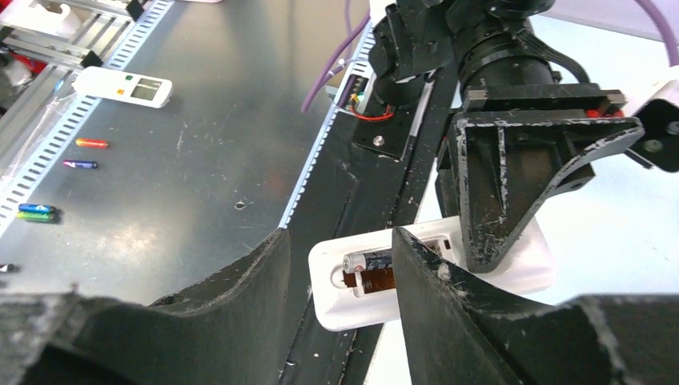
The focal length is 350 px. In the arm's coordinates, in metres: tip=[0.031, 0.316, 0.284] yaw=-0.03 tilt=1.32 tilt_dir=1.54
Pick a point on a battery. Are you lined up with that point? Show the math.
Battery: pixel (359, 262)
Spot straight below the gripper: (341, 256)
Error right in the image ≈ 0.009 m
Error up in the image ≈ -0.004 m
Image right, in the arm's axes = (cos(yaw), sin(yaw)) = (cos(-0.03), sin(-0.03)) = (1.000, -0.030)
Image up, in the arm's axes = (-sin(yaw), cos(yaw)) = (0.030, 1.000)
Move = error right · image right + error up · image up = 0.009 · (1.000, -0.030) + (-0.004) · (0.030, 1.000) = (0.009, -0.004) m
Target = tip + move = (0.031, 0.316) + (0.009, -0.004) = (0.040, 0.312) m
Distance to move = √(0.009² + (-0.004)²) = 0.010 m
Lined up (within 0.02 m)? 0.010 < 0.02, so yes
